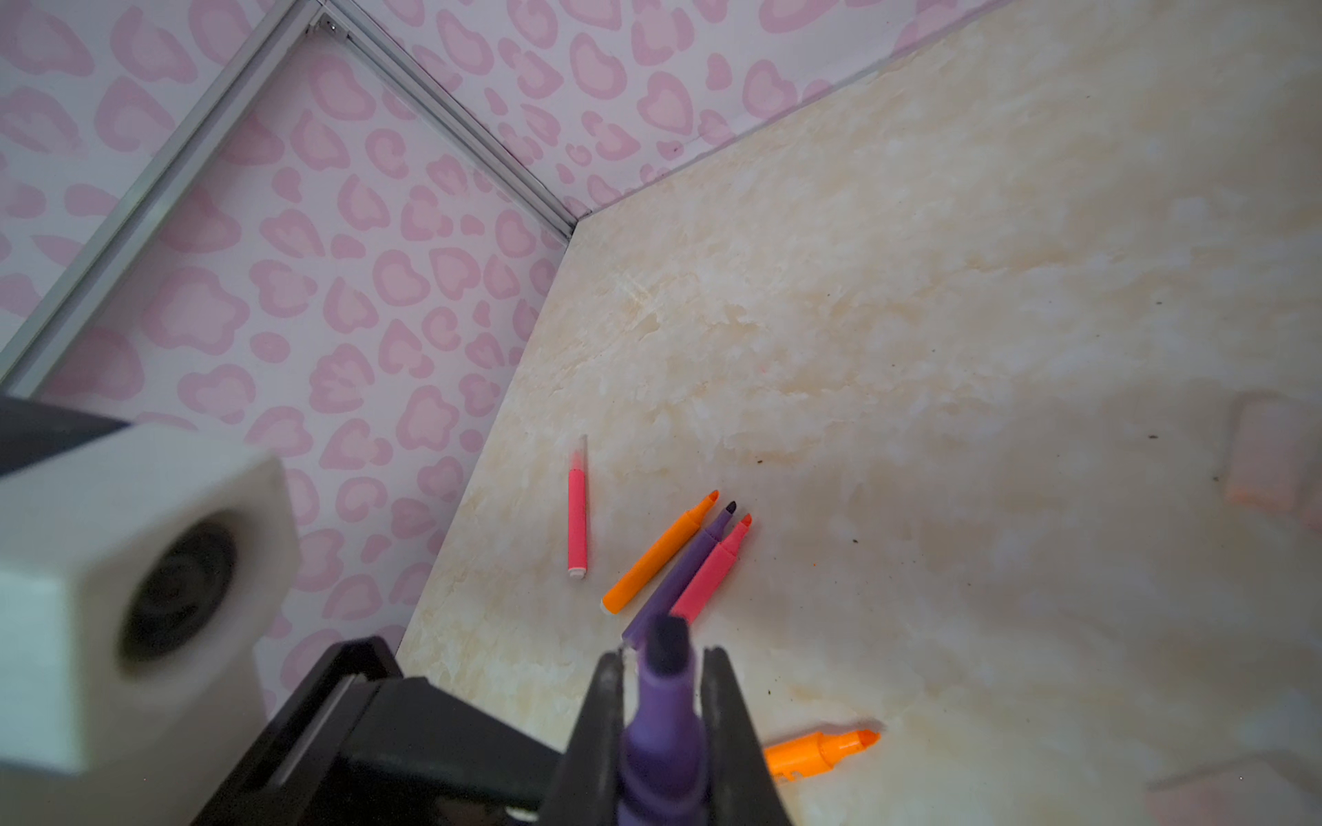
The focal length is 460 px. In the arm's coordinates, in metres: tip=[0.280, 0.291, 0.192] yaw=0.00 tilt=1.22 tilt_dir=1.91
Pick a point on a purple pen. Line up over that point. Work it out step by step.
Purple pen: pixel (662, 729)
Where the gripper would land: (652, 679)
Offset right in the picture ≈ 0.017 m
Offset up in the picture ≈ -0.009 m
Picture right, in the arm's axes = (cos(yaw), sin(yaw)) = (cos(0.00), sin(0.00)) = (1.000, 0.000)
Picture up, in the arm's axes = (-sin(yaw), cos(yaw)) = (0.000, 1.000)
Move = offset right × picture right + offset up × picture up = 0.017 × (1.000, 0.000) + (-0.009) × (0.000, 1.000) = (0.017, -0.009) m
New position = tip + move = (0.280, 0.291) + (0.017, -0.009) = (0.297, 0.282) m
Distance to move = √(0.017² + (-0.009)²) = 0.019 m
Lined up to begin with (within 0.02 m)? 0.019 < 0.02, so yes
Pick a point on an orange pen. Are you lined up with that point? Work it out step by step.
Orange pen: pixel (662, 551)
Where the gripper would land: (652, 679)
Offset right in the picture ≈ -0.142 m, ignoring height (the point only appears right of the landing spot because of the viewpoint)
Offset up in the picture ≈ 0.106 m
Picture right, in the arm's axes = (cos(yaw), sin(yaw)) = (cos(0.00), sin(0.00)) = (1.000, 0.000)
Picture up, in the arm's axes = (-sin(yaw), cos(yaw)) = (0.000, 1.000)
Move = offset right × picture right + offset up × picture up = -0.142 × (1.000, 0.000) + 0.106 × (0.000, 1.000) = (-0.142, 0.106) m
New position = tip + move = (0.280, 0.291) + (-0.142, 0.106) = (0.138, 0.397) m
Distance to move = √((-0.142)² + 0.106²) = 0.177 m
Lined up (within 0.02 m)? 0.177 ≥ 0.02, so no
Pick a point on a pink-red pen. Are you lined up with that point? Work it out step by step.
Pink-red pen: pixel (715, 566)
Where the gripper would land: (652, 679)
Offset right in the picture ≈ -0.098 m, ignoring height (the point only appears right of the landing spot because of the viewpoint)
Offset up in the picture ≈ 0.086 m
Picture right, in the arm's axes = (cos(yaw), sin(yaw)) = (cos(0.00), sin(0.00)) = (1.000, 0.000)
Picture up, in the arm's axes = (-sin(yaw), cos(yaw)) = (0.000, 1.000)
Move = offset right × picture right + offset up × picture up = -0.098 × (1.000, 0.000) + 0.086 × (0.000, 1.000) = (-0.098, 0.086) m
New position = tip + move = (0.280, 0.291) + (-0.098, 0.086) = (0.182, 0.377) m
Distance to move = √((-0.098)² + 0.086²) = 0.130 m
Lined up (within 0.02 m)? 0.130 ≥ 0.02, so no
